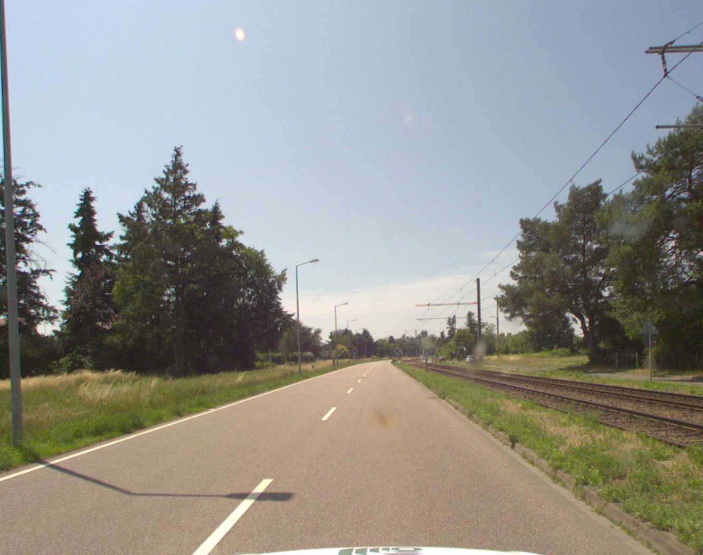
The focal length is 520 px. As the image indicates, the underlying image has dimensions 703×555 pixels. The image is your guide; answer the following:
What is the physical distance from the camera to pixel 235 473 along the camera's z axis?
637 centimetres

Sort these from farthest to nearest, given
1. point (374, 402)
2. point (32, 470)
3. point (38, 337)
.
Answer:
point (38, 337), point (374, 402), point (32, 470)

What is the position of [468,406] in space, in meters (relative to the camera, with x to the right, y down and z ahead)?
(2.83, 3.07, 11.97)

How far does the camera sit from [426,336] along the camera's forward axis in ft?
126

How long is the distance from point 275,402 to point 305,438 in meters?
7.82

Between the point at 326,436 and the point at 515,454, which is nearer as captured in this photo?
the point at 515,454

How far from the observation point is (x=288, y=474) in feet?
20.6

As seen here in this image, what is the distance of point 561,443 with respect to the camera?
694 centimetres

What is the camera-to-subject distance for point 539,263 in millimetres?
47183

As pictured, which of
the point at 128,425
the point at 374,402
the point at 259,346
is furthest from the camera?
the point at 259,346

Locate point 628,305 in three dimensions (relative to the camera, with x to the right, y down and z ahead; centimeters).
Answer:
(1543, 159, 2815)

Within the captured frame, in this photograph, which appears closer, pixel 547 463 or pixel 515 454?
pixel 547 463

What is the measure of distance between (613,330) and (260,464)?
4368 centimetres

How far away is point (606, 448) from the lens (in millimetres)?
6190

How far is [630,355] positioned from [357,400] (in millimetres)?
33930

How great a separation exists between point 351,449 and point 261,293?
192ft

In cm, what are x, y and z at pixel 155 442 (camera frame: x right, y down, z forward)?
(-346, 288, 894)

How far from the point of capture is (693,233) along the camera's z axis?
25.8 metres

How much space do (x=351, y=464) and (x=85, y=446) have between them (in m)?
4.94

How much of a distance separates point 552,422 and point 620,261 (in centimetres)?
2214

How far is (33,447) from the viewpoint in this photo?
27.1ft

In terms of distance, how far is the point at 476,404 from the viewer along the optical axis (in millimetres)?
12026

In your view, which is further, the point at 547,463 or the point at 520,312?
the point at 520,312
